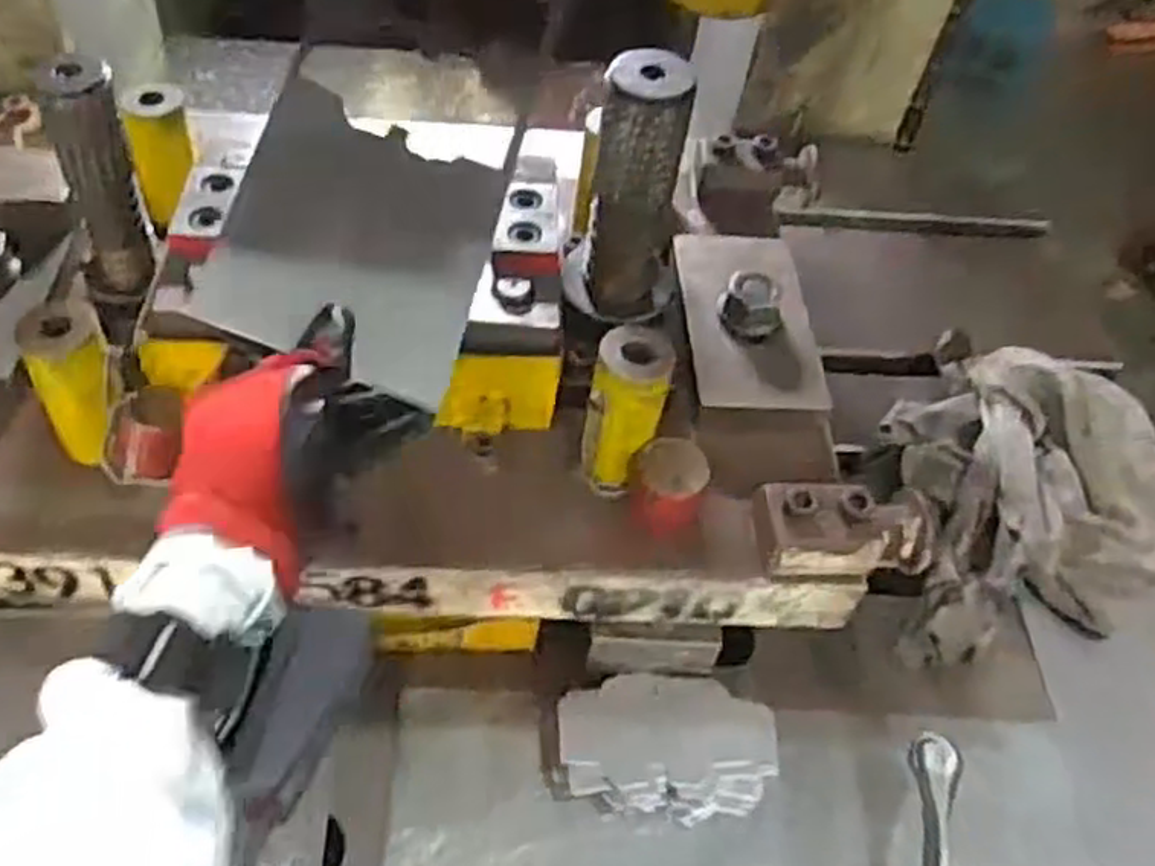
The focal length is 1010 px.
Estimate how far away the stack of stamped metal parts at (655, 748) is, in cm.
59.3
